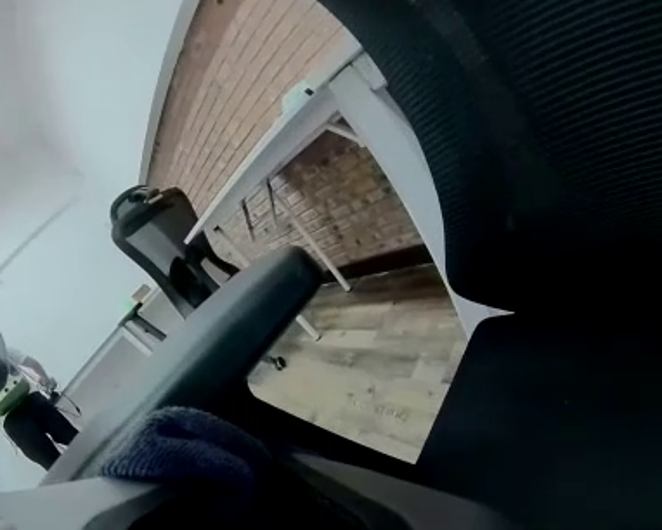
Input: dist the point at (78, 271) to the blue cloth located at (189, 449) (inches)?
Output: approx. 122.3 inches
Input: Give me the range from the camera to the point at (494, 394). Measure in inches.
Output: approx. 7.0 inches
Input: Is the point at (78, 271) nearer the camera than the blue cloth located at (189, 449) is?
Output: nope
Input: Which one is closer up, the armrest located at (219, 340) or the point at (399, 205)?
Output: the armrest located at (219, 340)
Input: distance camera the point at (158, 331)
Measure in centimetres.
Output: approx. 102.5 centimetres
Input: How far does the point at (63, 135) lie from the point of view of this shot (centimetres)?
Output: approx. 160.1 centimetres
